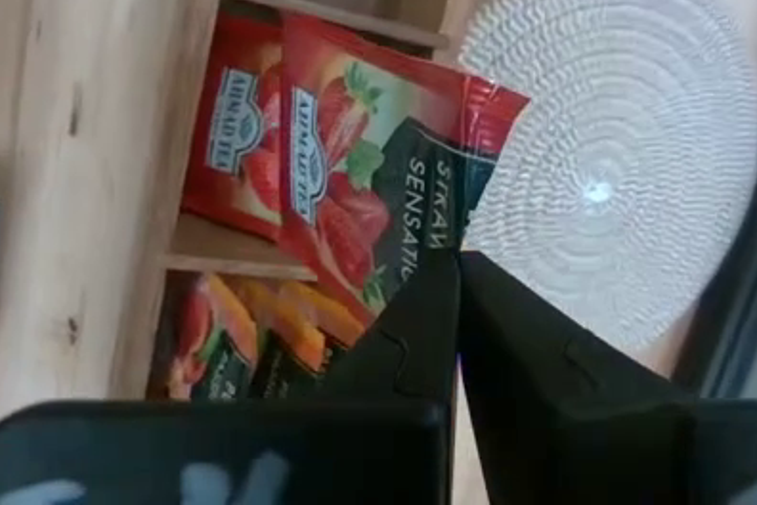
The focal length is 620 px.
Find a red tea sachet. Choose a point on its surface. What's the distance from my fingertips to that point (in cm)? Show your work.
Where the fingertips would meet: at (456, 271), depth ≈ 10.9 cm
Red tea sachet: at (230, 192), depth ≈ 19.4 cm
Ahead = object depth - fingertip depth = 19.4 - 10.9 = 8.5 cm
Right of the fingertips ≈ -6.2 cm
Down from the fingertips ≈ -1.0 cm
Total distance = sqrt(ahead^2 + right^2 + down^2) = sqrt(8.5^2 + (-6.2)^2 + (-1.0)^2) = 10.6 cm
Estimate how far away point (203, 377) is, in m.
0.176
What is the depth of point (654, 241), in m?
0.299
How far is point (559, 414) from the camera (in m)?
0.057
